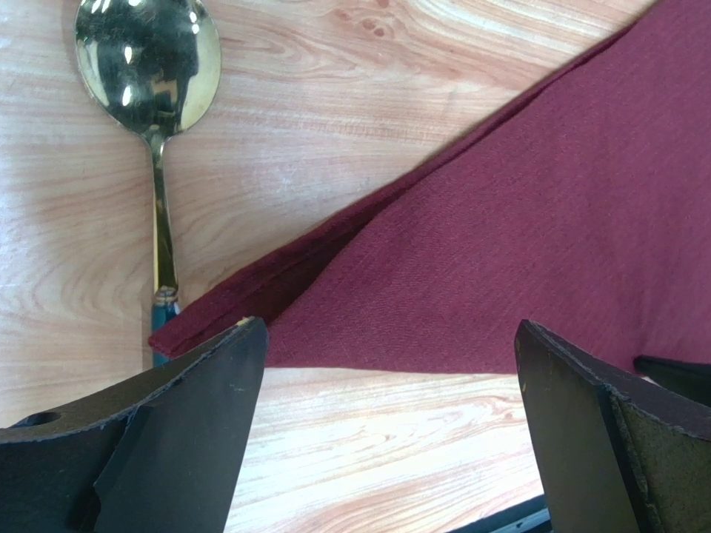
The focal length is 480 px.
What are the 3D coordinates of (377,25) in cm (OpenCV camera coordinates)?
(0.9, -9.4, 18.8)

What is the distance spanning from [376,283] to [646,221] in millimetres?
200

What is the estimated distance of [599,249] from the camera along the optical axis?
0.280 m

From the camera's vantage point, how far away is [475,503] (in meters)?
0.297

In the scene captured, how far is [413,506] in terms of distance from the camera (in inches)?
10.66

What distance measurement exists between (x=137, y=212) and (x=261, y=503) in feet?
0.466

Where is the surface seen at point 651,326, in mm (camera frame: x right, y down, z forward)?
(214, 44, 329)

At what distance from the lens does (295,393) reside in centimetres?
21.5

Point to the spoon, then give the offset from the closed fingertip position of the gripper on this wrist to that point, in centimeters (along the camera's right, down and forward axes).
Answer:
(161, 222), offset (-7.7, -3.5, 2.2)

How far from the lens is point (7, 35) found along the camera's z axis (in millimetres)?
142

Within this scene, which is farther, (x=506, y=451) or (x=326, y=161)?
(x=506, y=451)

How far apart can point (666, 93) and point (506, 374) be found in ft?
0.634

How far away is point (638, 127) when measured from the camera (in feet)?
0.883

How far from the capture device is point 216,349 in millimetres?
113

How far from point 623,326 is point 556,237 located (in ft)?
0.339

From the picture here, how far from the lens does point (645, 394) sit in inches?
3.34

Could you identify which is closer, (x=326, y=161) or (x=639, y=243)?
(x=326, y=161)

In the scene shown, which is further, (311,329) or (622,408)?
(311,329)
